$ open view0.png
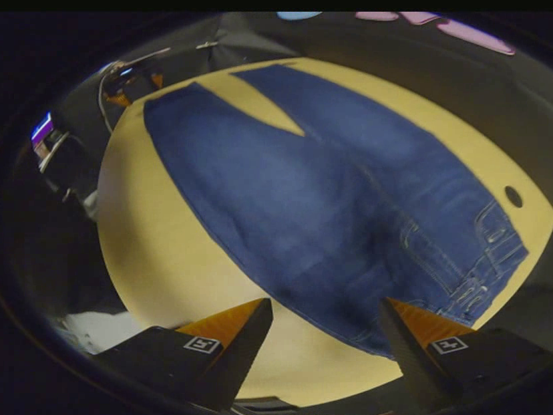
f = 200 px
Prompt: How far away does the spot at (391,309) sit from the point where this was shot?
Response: Close to 10.4 centimeters.

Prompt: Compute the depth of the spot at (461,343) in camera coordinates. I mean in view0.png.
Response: It's 3.6 centimeters away.

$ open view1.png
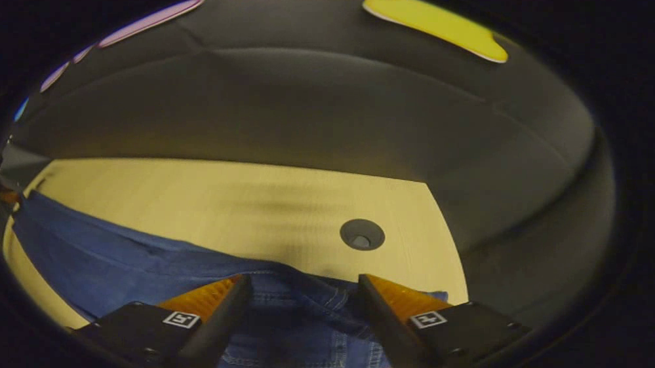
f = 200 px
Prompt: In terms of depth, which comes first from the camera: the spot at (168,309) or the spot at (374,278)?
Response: I'd say the spot at (168,309).

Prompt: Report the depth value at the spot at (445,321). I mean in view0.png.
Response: Roughly 6.4 centimeters from the viewpoint.

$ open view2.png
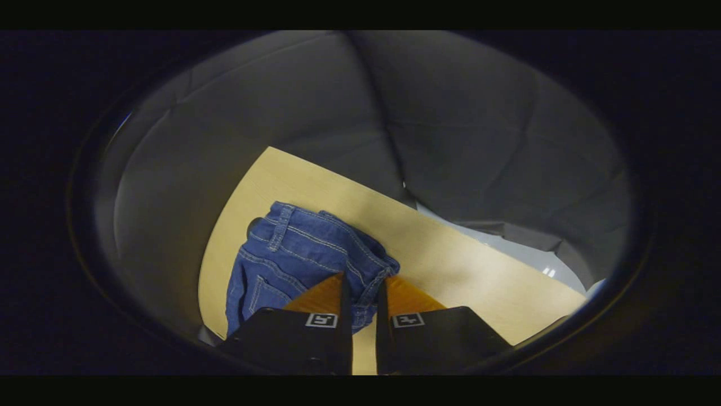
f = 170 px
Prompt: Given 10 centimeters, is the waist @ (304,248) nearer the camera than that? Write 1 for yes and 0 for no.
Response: 0

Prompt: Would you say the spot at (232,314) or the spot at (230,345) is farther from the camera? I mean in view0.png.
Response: It's the spot at (232,314).

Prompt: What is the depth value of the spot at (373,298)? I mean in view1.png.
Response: Looks like 10.1 centimeters.

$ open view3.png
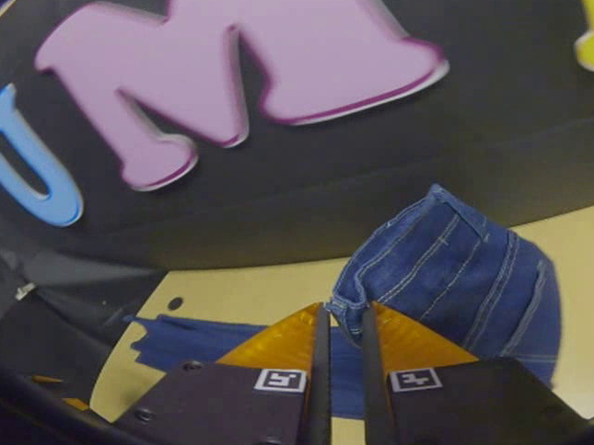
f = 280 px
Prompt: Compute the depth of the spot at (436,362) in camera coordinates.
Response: The depth is 8.0 centimeters.

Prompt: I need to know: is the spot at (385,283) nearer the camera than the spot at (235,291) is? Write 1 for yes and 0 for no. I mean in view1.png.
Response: 0

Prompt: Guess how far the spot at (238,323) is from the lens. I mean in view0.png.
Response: 10.1 centimeters or so.

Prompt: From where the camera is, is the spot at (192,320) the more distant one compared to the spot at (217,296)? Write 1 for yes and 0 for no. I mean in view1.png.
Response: 0

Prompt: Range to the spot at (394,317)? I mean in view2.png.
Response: Looks like 7.2 centimeters.

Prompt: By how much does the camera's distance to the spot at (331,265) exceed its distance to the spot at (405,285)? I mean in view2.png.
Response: 2.4 centimeters behind.

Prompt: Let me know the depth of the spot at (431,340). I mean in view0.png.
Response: About 5.2 centimeters.

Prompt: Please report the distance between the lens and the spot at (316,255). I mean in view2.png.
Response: Roughly 14.5 centimeters.

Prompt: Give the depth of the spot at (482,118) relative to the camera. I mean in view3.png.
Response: That's 20.2 centimeters.

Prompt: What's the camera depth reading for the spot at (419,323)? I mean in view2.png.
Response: I'd estimate 6.3 centimeters.

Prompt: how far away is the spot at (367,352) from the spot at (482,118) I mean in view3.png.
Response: Close to 24.9 centimeters.

